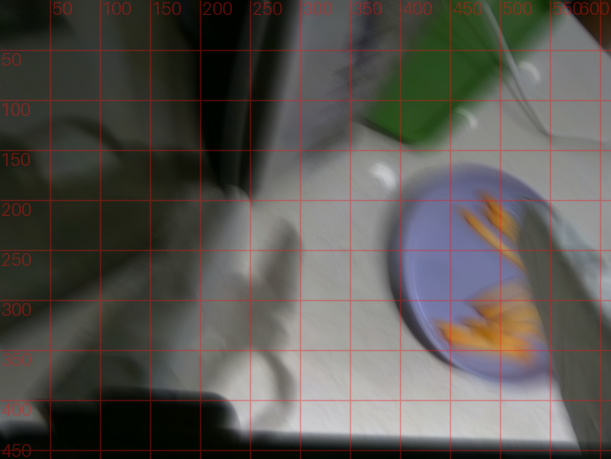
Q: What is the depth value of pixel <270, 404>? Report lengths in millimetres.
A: 286 millimeters
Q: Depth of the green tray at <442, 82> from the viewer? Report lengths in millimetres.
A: 422 millimeters
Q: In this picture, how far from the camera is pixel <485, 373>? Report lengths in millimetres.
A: 318 millimeters
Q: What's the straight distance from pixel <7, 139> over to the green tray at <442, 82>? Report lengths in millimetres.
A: 395 millimeters
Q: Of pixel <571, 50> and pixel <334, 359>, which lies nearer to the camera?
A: pixel <334, 359>
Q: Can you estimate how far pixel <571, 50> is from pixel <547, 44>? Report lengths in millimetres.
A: 39 millimeters
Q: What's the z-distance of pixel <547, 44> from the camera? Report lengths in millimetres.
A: 487 millimeters
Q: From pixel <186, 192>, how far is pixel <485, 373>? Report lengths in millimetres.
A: 265 millimeters
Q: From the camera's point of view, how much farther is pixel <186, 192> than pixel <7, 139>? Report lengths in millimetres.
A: 107 millimeters
